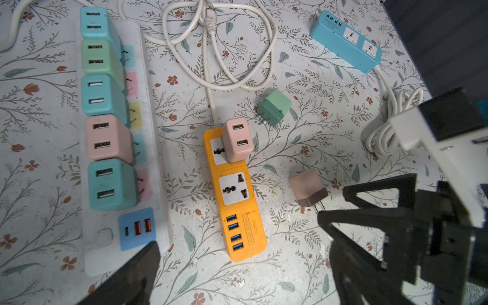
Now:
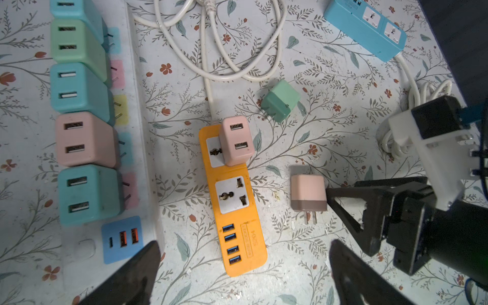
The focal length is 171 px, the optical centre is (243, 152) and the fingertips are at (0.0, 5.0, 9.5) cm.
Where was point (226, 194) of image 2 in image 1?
[229, 188]
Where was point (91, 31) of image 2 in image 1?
[113, 48]
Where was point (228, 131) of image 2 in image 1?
[231, 131]
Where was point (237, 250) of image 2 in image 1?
[239, 238]
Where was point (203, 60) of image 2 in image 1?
[205, 72]
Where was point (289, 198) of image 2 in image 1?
[285, 194]
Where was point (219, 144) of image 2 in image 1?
[222, 144]
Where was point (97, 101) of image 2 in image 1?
[119, 106]
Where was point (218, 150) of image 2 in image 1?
[221, 150]
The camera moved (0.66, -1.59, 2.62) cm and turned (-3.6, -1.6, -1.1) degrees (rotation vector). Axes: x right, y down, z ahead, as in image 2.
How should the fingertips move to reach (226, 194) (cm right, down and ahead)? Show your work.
Same point in image 1: (229, 188)
Lens distortion: small
Corrected for the turn = (229, 188) rotated by (3.6, 1.6, 1.1) degrees = (233, 177)
Shift in y = 177 - 194 = -17 px
Pixels from centre = 177 - 152 = 25 px
Depth = (focal length * move down - pixels from centre * move ahead) / shift = (171 * (-1.59) - 25 * 2.62) / (-17) = (-271.89 - 65.5) / (-17) = -337.39 / (-17) = 19.8 cm
Right of the camera: about -2.0 cm
Down from the camera: about 4.6 cm
Offset = (right, down, depth) - fingertips = (-2.0, 4.6, 19.8) - (0.0, 5.0, 9.5) = (-2.0, -0.4, 10.3) cm
Is that point where the fingertips would close? no
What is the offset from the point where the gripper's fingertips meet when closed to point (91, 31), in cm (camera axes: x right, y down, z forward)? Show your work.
Same point in image 1: (113, 48)
Lens distortion: small
Corrected for the turn = (113, 48) rotated by (3.6, 1.6, 1.1) degrees = (117, 33)
Shift in x = 117 - 91 = 26 px
Pixels from centre = 117 - 243 = -126 px
Depth = (focal length * move right - pixels from centre * move ahead) / shift = (171 * 0.66 - (-126) * 2.62) / 26 = (112.86 - (-330.12)) / 26 = 442.98 / 26 = 17.0 cm
Right of the camera: about -15.1 cm
Down from the camera: about -11.3 cm
Offset = (right, down, depth) - fingertips = (-15.1, -11.3, 17.0) - (0.0, 5.0, 9.5) = (-15.1, -16.3, 7.5) cm
Is that point where the fingertips would close? no
